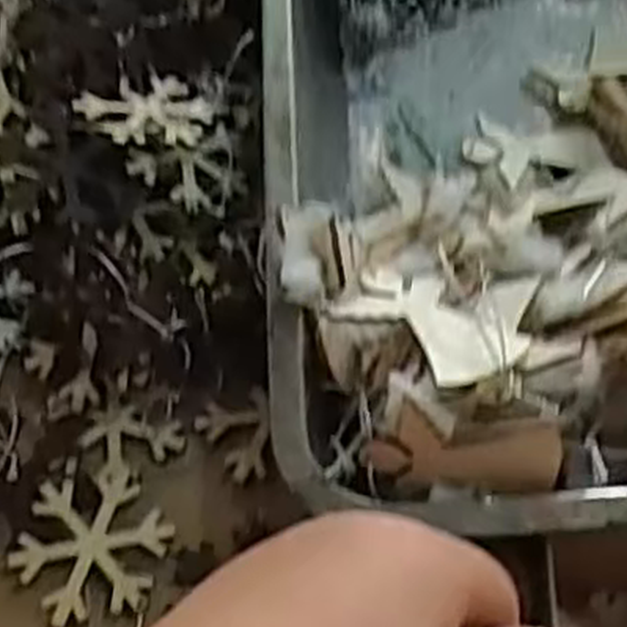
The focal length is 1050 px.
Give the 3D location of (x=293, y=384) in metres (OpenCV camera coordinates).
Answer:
(-0.007, 0.024, 0.352)

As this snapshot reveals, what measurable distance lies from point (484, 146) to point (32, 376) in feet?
0.683

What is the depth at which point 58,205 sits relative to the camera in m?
0.417

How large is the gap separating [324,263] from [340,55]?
6.58 inches

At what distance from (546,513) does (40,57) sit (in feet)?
0.912

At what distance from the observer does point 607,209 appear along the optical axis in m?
0.393

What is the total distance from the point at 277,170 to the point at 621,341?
5.63 inches

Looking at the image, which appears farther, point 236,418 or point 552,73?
point 552,73

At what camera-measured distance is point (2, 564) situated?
1.202ft

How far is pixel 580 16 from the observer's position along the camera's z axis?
1.659 feet

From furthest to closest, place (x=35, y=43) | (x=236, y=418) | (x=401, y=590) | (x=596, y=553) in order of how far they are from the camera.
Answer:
(x=35, y=43) → (x=236, y=418) → (x=596, y=553) → (x=401, y=590)

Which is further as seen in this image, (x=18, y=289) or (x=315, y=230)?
(x=18, y=289)

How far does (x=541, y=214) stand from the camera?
41.9cm

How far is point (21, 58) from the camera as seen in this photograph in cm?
44.3

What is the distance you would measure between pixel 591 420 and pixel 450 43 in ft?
0.740

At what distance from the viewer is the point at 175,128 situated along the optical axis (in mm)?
429

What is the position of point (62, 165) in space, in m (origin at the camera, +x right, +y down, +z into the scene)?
(-0.100, -0.059, 0.419)

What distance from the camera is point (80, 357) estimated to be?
0.400 m

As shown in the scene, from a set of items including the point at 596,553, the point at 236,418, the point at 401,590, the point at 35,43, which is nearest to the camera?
the point at 401,590

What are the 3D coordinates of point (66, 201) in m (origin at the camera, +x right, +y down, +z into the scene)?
(-0.098, -0.044, 0.418)

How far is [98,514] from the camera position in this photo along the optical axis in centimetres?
37.2

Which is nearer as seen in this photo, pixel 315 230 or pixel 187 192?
pixel 315 230

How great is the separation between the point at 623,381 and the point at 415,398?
3.18 inches
